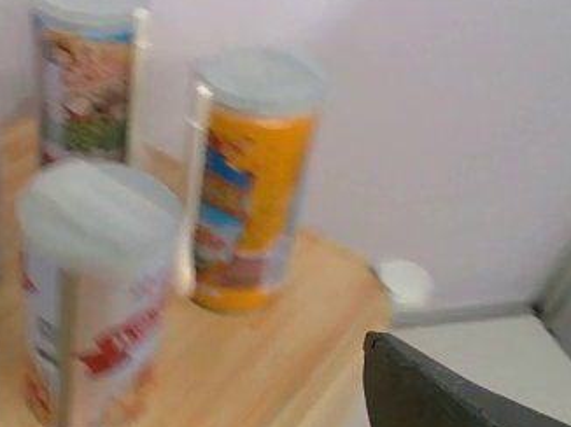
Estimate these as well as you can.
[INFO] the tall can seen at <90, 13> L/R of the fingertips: left
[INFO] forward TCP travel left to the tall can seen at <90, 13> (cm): 25.8
